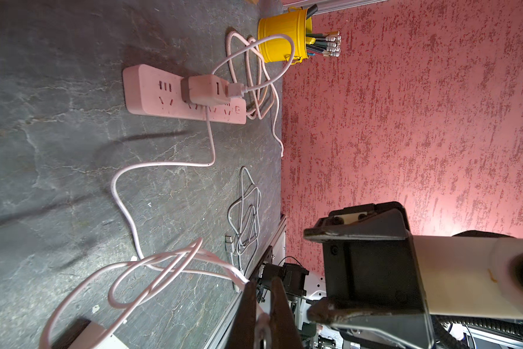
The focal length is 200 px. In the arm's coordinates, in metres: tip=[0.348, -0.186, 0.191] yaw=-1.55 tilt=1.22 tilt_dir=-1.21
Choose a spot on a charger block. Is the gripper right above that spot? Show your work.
Charger block: at (205, 89)
Going straight down, the gripper lands at: (52, 231)
Offset right in the picture ≈ 0.117 m
Offset up in the picture ≈ 0.121 m
Picture right, in the arm's axes = (cos(yaw), sin(yaw)) = (cos(-1.55), sin(-1.55)) = (0.021, -1.000)
Picture up, in the arm's axes = (-sin(yaw), cos(yaw)) = (1.000, 0.021)
Move = offset right × picture right + offset up × picture up = 0.117 × (0.021, -1.000) + 0.121 × (1.000, 0.021) = (0.123, -0.114) m
Target = tip + move = (0.348, -0.186) + (0.123, -0.114) = (0.471, -0.300) m
Length of the move = √(0.123² + (-0.114)²) = 0.168 m
Lined up (within 0.02 m)? 0.168 ≥ 0.02, so no
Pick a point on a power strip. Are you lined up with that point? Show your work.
Power strip: at (151, 89)
Going straight down, the gripper lands at: (52, 231)
Offset right in the picture ≈ 0.077 m
Offset up in the picture ≈ 0.115 m
Picture right, in the arm's axes = (cos(yaw), sin(yaw)) = (cos(-1.55), sin(-1.55)) = (0.021, -1.000)
Picture up, in the arm's axes = (-sin(yaw), cos(yaw)) = (1.000, 0.021)
Move = offset right × picture right + offset up × picture up = 0.077 × (0.021, -1.000) + 0.115 × (1.000, 0.021) = (0.117, -0.075) m
Target = tip + move = (0.348, -0.186) + (0.117, -0.075) = (0.465, -0.261) m
Length of the move = √(0.117² + (-0.075)²) = 0.139 m
Lined up (within 0.02 m)? 0.139 ≥ 0.02, so no
